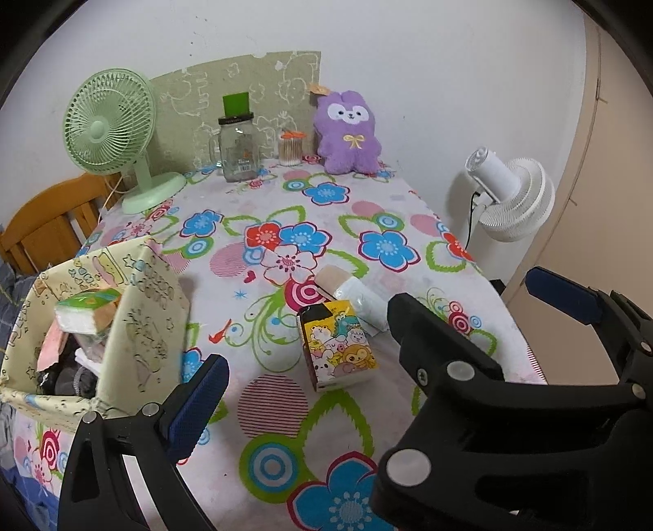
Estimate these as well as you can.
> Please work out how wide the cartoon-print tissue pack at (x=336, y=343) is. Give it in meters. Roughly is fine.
0.05 m
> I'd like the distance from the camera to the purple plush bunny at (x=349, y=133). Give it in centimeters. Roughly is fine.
45 cm
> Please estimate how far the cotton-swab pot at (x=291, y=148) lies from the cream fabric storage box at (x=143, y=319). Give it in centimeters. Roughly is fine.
49 cm
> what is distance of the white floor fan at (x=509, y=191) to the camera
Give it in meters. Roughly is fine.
0.53 m
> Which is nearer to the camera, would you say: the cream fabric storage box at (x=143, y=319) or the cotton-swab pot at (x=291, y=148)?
the cream fabric storage box
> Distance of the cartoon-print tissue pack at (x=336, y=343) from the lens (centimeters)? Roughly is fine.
20 cm
